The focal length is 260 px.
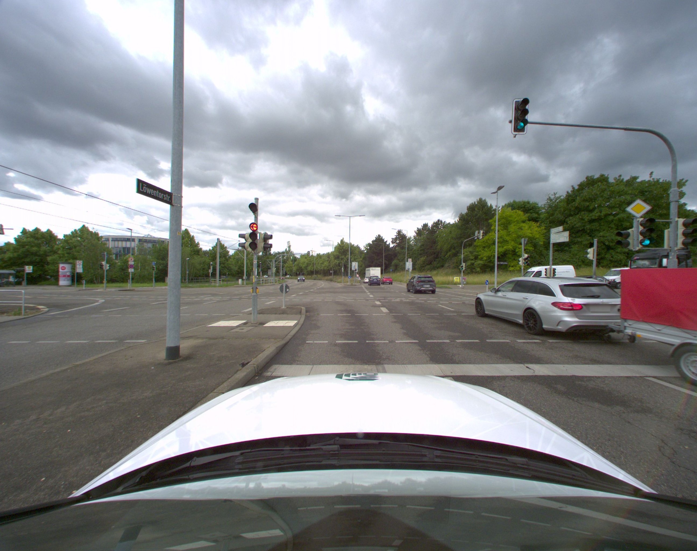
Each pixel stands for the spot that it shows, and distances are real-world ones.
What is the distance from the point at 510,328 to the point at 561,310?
170 cm

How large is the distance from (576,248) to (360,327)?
50986 millimetres

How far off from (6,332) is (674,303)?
593 inches

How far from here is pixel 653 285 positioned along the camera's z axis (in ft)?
13.7

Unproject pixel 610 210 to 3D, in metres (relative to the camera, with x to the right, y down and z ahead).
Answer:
(40.30, -9.76, 40.81)

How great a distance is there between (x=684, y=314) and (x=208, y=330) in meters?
9.52

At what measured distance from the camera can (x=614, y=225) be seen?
40480mm

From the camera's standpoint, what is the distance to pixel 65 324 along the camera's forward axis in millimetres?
8533

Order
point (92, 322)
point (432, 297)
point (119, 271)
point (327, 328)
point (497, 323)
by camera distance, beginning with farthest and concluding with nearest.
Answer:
point (119, 271), point (432, 297), point (92, 322), point (497, 323), point (327, 328)

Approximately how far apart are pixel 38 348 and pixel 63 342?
1.94 feet

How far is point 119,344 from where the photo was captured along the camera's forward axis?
5881mm

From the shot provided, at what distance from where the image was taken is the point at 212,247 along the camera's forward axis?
6928 centimetres

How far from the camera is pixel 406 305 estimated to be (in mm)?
12970

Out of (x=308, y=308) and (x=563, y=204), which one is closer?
(x=308, y=308)

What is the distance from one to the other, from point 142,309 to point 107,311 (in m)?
1.23

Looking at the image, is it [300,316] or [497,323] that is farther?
[300,316]

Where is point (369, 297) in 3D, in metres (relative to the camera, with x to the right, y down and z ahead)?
(1.16, 1.62, 18.21)

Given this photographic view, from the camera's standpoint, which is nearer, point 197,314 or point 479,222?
point 197,314

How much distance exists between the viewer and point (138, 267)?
150 feet

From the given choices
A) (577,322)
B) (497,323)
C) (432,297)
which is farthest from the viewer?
(432,297)

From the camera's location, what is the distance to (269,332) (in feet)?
22.1

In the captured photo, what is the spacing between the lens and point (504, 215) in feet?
157

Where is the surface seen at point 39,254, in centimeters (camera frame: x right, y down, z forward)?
(-6291, -395, 5230)
